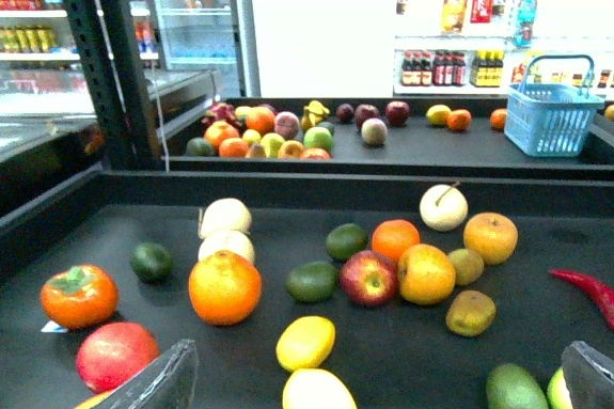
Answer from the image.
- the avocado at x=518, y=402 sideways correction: 0.18 metres to the right
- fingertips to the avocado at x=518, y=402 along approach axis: 0.23 metres
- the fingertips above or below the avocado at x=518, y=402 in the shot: Above
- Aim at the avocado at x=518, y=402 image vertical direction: Down
